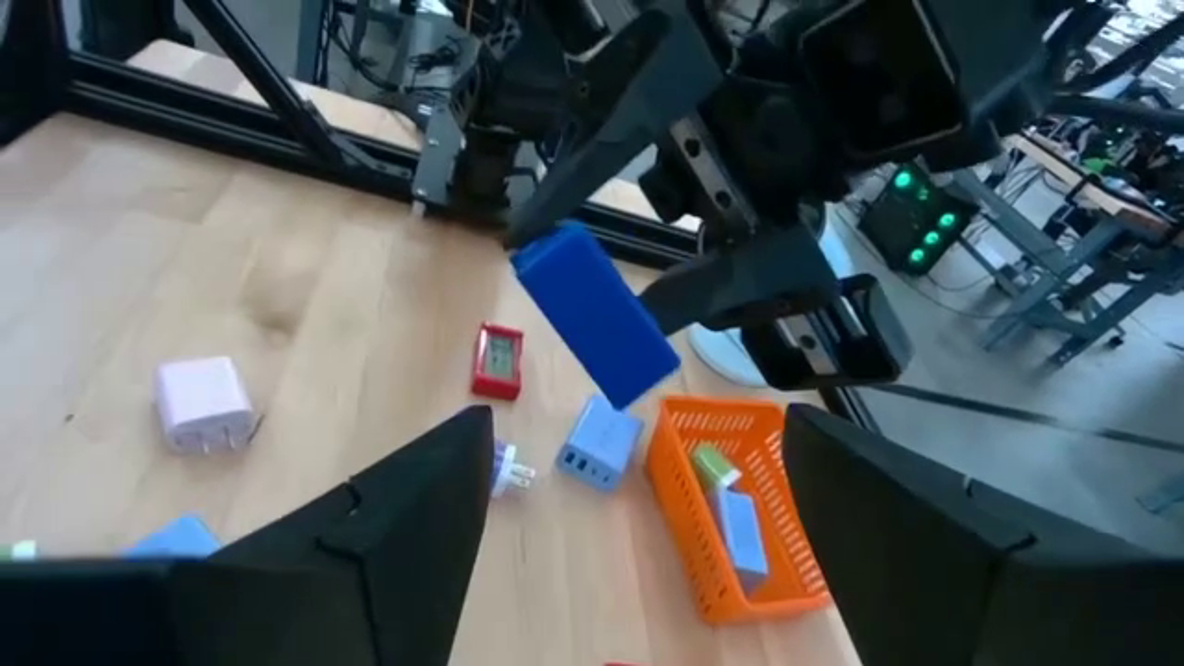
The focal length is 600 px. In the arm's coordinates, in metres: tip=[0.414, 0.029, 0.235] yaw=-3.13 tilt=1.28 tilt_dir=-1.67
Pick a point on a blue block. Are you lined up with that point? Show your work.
Blue block: at (602, 322)
Where the gripper would land, going straight down: below the picture
Gap right in the picture: about -0.012 m
Gap up in the picture: about 0.017 m
Picture right, in the arm's axes = (cos(yaw), sin(yaw)) = (cos(-3.13), sin(-3.13)) = (-1.000, -0.012)
Picture up, in the arm's axes = (-sin(yaw), cos(yaw)) = (0.012, -1.000)
Move = gap right * picture right + gap up * picture up = -0.012 * (-1.000, -0.012) + 0.017 * (0.012, -1.000) = (0.012, -0.017) m
Goal = tip + move = (0.414, 0.029) + (0.012, -0.017) = (0.426, 0.012) m
Length of the move = sqrt(0.012^2 + (-0.017)^2) = 0.021 m
Lined up (within 0.02 m)? 0.021 >= 0.02, so no
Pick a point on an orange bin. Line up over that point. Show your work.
Orange bin: at (737, 426)
Where the gripper would land, going straight down: below the picture
Gap right in the picture: about 0.190 m
Gap up in the picture: about 0.245 m
Picture right, in the arm's axes = (cos(yaw), sin(yaw)) = (cos(-3.13), sin(-3.13)) = (-1.000, -0.012)
Picture up, in the arm's axes = (-sin(yaw), cos(yaw)) = (0.012, -1.000)
Move = gap right * picture right + gap up * picture up = 0.190 * (-1.000, -0.012) + 0.245 * (0.012, -1.000) = (-0.187, -0.247) m
Goal = tip + move = (0.414, 0.029) + (-0.187, -0.247) = (0.227, -0.218) m
Length of the move = sqrt((-0.187)^2 + (-0.247)^2) = 0.310 m
Lined up before moving (within 0.02 m)? 0.310 >= 0.02, so no
